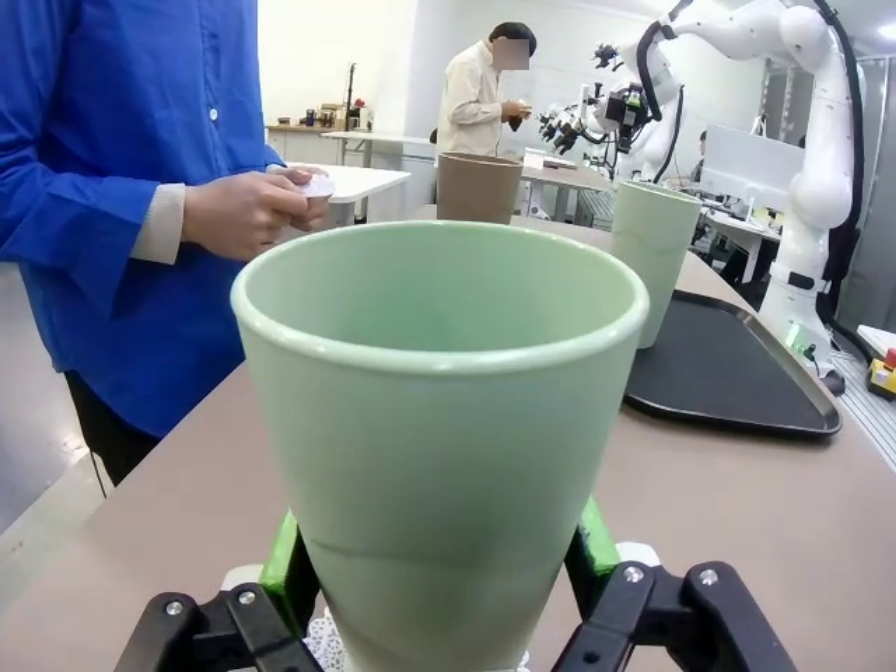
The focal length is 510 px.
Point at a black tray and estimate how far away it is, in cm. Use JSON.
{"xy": [717, 370], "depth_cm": 46.8}
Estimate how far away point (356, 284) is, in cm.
11.6
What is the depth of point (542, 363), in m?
0.064
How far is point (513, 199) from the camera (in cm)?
49.3
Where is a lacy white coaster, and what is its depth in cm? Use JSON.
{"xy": [325, 644], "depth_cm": 18.7}
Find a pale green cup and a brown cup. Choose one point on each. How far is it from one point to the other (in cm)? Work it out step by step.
Pale green cup: at (440, 364), depth ~ 6.2 cm
Brown cup: at (478, 185), depth ~ 46.2 cm
Difference in the image plane ~ 15.4 cm
Depth difference = 46.2 - 6.2 = 40.0 cm
Distance = sqrt(difference in the image plane**2 + depth difference**2) = sqrt(15.4**2 + 40.0**2) = 42.9 cm
